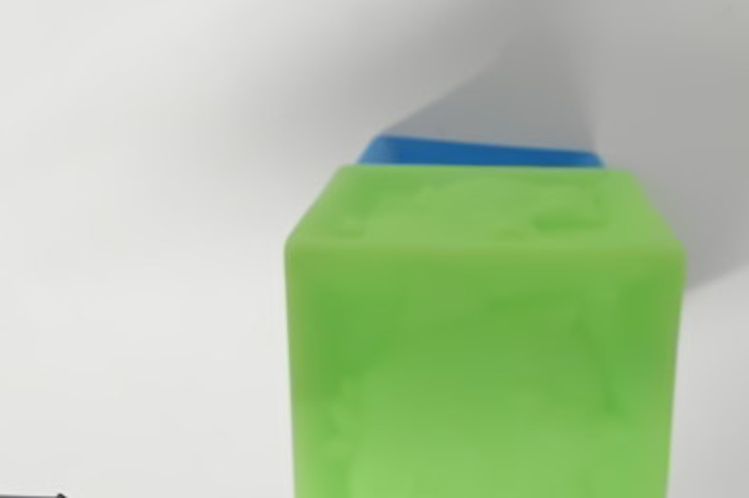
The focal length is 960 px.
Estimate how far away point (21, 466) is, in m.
0.255
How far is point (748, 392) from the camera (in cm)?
24.7
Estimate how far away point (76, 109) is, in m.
0.226
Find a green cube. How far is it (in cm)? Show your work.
Position in the image: (483, 312)
Endpoints: (292, 375), (672, 383)
Size in pixels = √((672 - 292)² + (383 - 375)²) = 380 px
Real size ≈ 5.2 cm
Depth = focal length × real size / size in pixels = 960 × 5.2 / 380 = 13.1 cm
